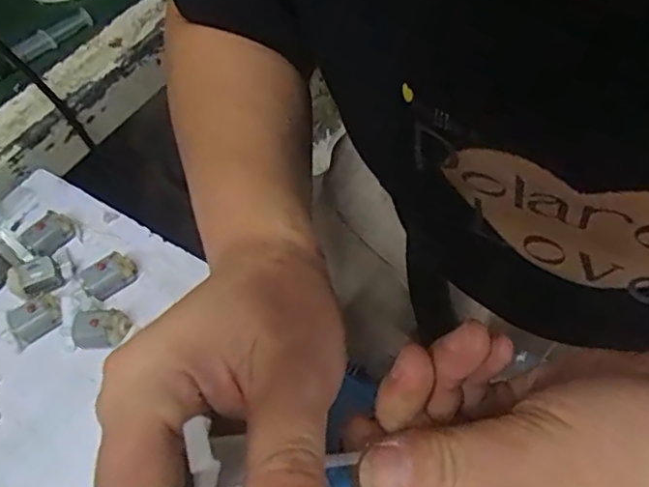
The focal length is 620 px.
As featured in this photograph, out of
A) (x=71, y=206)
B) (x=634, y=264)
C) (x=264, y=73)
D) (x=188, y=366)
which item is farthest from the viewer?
(x=71, y=206)

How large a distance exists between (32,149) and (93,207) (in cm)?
7.4

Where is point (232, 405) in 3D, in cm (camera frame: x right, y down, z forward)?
(-2.7, 4.7, 18.1)

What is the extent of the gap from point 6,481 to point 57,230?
0.147m

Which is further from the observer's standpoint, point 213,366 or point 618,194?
point 618,194

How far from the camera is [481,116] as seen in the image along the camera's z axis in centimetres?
21.5

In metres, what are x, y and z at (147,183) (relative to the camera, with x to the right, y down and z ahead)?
(-0.238, -0.081, 0.838)

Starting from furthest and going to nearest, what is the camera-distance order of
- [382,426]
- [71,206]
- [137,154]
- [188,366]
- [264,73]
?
[137,154], [71,206], [264,73], [382,426], [188,366]

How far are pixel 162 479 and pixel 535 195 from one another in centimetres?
15.9

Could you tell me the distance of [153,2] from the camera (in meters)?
0.508

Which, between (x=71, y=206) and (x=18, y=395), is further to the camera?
(x=71, y=206)

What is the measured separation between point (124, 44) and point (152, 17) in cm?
3.5

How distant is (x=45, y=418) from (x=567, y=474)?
0.266 metres

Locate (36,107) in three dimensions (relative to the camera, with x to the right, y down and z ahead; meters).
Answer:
(-0.207, -0.098, 0.446)

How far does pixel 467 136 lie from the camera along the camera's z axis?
221 mm

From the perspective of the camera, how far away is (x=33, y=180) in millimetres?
428

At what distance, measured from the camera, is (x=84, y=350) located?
0.348 metres

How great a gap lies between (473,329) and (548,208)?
6.7 centimetres

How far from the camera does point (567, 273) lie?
27.0 cm

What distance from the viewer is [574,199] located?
0.720 feet

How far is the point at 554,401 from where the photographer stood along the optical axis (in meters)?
0.189

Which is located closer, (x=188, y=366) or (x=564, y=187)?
(x=188, y=366)

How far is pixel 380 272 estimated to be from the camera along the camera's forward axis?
0.422 metres
